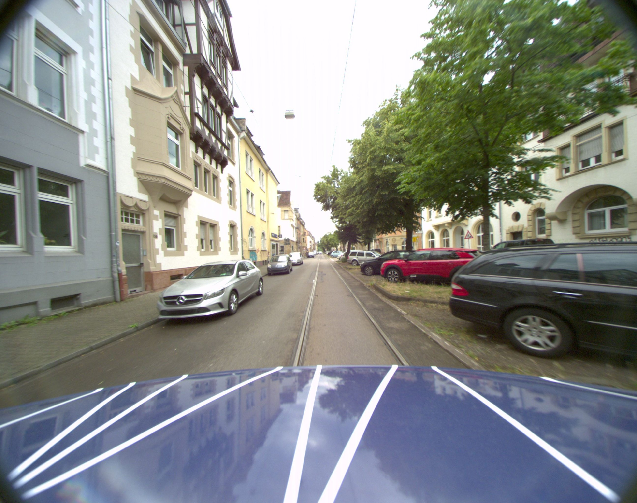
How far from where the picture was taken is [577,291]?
2.70m

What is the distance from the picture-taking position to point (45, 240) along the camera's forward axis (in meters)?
6.35

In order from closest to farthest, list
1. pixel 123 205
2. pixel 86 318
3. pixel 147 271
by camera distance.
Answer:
pixel 86 318
pixel 123 205
pixel 147 271

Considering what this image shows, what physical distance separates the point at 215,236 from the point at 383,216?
34.5 ft

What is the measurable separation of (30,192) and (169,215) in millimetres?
4822

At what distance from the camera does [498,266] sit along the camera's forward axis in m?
3.32

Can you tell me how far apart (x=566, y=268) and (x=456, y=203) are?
2992mm

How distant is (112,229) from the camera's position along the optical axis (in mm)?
7170

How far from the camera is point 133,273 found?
8.46m

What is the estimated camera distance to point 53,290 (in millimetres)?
5612

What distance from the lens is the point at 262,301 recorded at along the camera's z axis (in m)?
8.04

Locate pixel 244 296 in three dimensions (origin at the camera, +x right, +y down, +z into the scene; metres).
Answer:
(-2.27, 1.29, 6.76)

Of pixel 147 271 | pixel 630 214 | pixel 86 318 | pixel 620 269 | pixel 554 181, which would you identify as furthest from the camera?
pixel 554 181

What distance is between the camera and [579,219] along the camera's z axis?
13.2 metres

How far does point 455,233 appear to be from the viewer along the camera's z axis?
25771 millimetres

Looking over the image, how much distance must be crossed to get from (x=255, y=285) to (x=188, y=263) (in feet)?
18.1

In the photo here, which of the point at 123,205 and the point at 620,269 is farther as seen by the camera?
the point at 123,205

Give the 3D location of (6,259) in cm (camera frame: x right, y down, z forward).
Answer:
(-699, 12, 499)

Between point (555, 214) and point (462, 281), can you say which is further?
point (555, 214)

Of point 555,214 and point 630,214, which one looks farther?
point 555,214

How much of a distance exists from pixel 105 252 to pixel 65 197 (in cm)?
202

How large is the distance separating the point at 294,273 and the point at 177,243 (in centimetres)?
894

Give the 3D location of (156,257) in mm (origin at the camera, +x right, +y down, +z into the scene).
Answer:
(-6695, 140, 9156)
